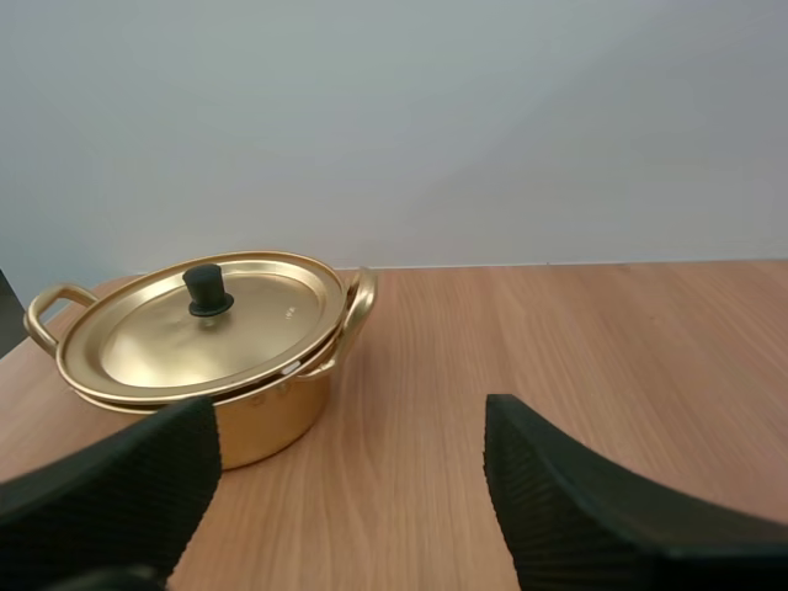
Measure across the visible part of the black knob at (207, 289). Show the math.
Real size ≈ 2.8 cm
Endpoints: (203, 265), (213, 314)
Size in pixels = √((213 − 203)² + (314 − 265)²) = 50 px
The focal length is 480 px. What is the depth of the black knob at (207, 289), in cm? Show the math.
Depth = focal length × real size / size in pixels = 480 × 2.8 / 50 = 26.9 cm
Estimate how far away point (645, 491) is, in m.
0.07
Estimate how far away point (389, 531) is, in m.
0.24
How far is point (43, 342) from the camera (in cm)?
27.0
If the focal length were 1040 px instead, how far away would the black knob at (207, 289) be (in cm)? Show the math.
Depth = focal length × real size / size in pixels = 1040 × 2.8 / 50 = 58.2 cm
